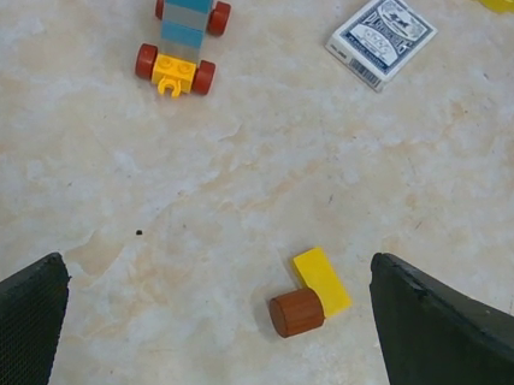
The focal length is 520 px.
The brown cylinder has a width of 4 cm.
